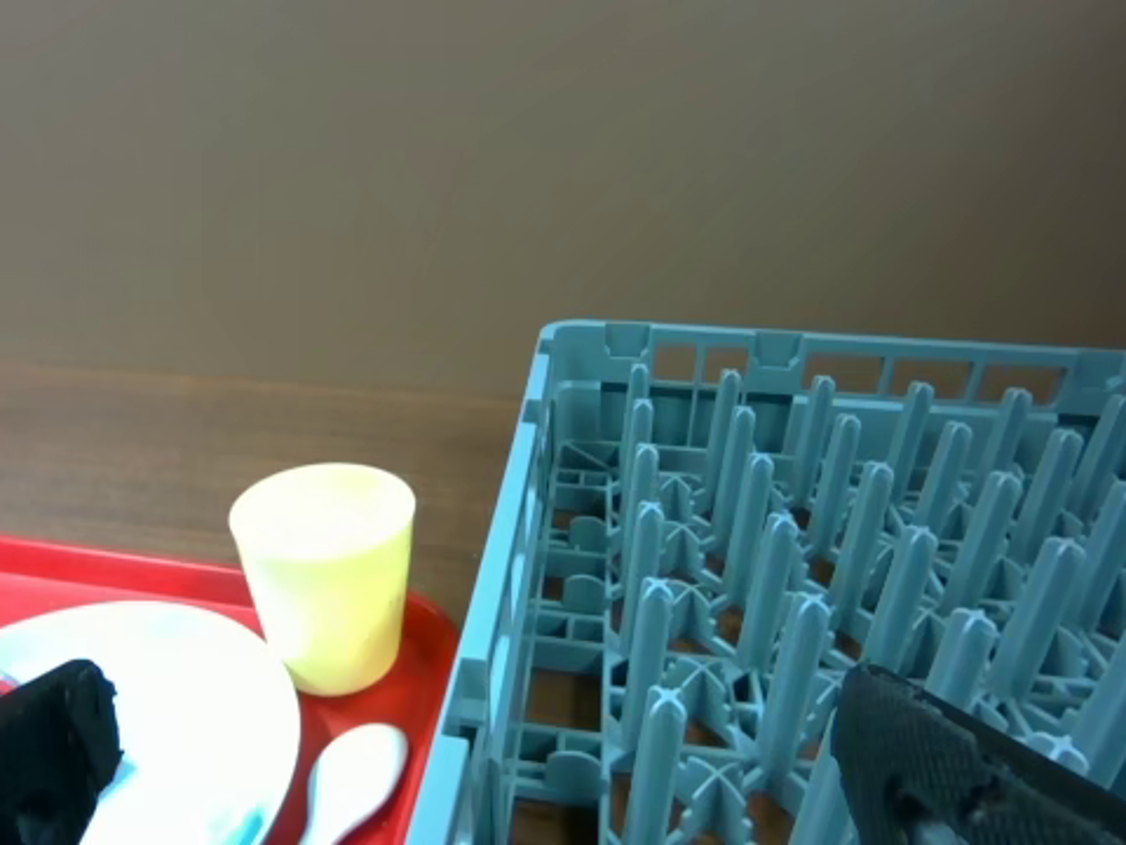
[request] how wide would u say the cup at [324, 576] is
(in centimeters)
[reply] 6.7 cm.
